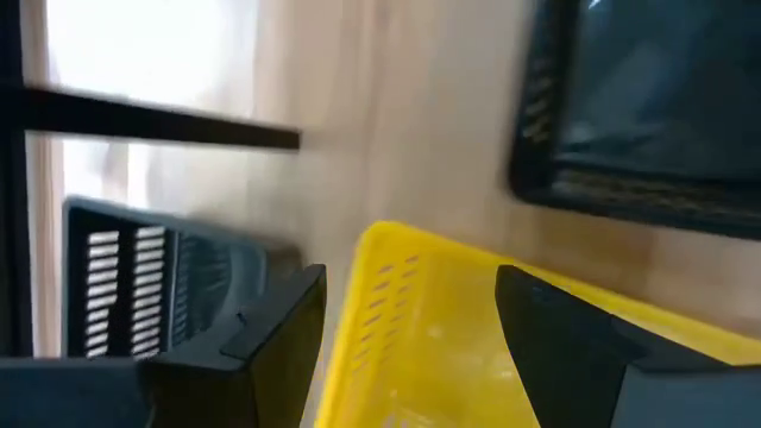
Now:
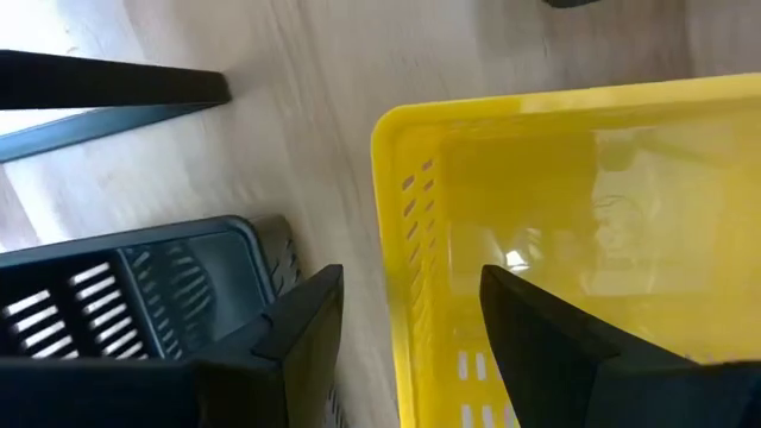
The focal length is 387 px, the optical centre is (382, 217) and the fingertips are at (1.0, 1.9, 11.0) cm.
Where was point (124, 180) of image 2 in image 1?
[201, 176]
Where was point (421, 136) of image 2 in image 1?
[407, 242]
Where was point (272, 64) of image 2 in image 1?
[335, 138]
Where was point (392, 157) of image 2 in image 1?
[374, 250]
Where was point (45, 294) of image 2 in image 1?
[116, 235]
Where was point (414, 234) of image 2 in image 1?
[378, 307]
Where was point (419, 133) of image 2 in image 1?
[402, 242]
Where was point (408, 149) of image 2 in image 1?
[390, 250]
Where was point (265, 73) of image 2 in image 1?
[329, 141]
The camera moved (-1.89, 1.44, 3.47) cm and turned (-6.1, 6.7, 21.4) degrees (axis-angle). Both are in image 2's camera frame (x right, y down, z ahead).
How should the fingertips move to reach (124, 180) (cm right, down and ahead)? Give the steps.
In image 1: (201, 176)
Lens distortion: small
Corrected for the turn = (201, 176) rotated by (6.1, -6.7, -21.4) degrees = (131, 214)
Parallax in y = 214 − 180 = 34 px
Pixels from centre = 214 − 217 = -3 px
Depth = (focal length × move down − pixels from centre × move ahead) ÷ parallax = (387 × 1.44 − (-3) × 3.47) ÷ 34 = (557.28 − (-10.41)) ÷ 34 = 567.69 ÷ 34 = 16.7 cm
Right of the camera ≈ -11.3 cm
Down from the camera ≈ -1.6 cm
Offset = (right, down, depth) − fingertips = (-11.3, -1.6, 16.7) − (1.0, 1.9, 11.0) = (-12.3, -3.5, 5.7) cm
If I closed now, would that point be between the fingertips? no
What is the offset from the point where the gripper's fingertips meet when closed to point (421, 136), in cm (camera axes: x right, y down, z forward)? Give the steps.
In image 1: (407, 242)
Lens distortion: small
Corrected for the turn = (407, 242) rotated by (6.1, -6.7, -21.4) degrees = (362, 199)
Parallax in y = 199 − 136 = 63 px
Pixels from centre = 199 − 217 = -18 px
Depth = (focal length × move down − pixels from centre × move ahead) ÷ parallax = (387 × 1.44 − (-18) × 3.47) ÷ 63 = (557.28 − (-62.46)) ÷ 63 = 619.74 ÷ 63 = 9.8 cm
Right of the camera = (x − centre x) × depth ÷ focal length = (421 − 382) × 9.8 ÷ 387 = 1.0 cm
Down from the camera = (y − centre y) × depth ÷ focal length = (136 − 217) × 9.8 ÷ 387 = -2.1 cm
Offset = (right, down, depth) − fingertips = (1.0, -2.1, 9.8) − (1.0, 1.9, 11.0) = (0.0, -4.0, -1.2) cm
If I closed now, would that point be between the fingertips? no
